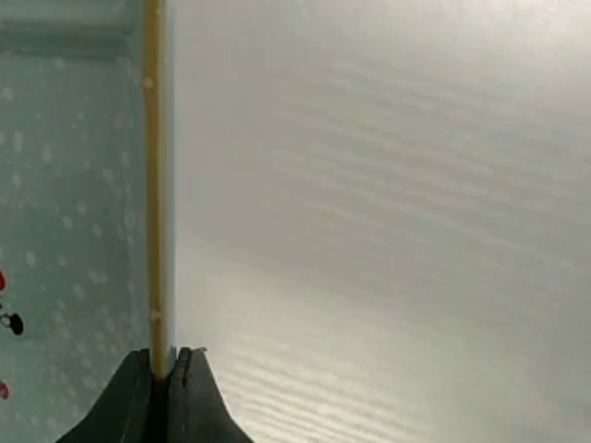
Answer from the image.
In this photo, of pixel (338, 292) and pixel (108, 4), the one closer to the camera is pixel (108, 4).
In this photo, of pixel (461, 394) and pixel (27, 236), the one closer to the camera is pixel (27, 236).
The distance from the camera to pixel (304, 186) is 10 inches.
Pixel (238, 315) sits 10 inches from the camera.
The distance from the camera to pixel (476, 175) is 10 inches.
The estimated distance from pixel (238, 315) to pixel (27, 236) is 3 inches.
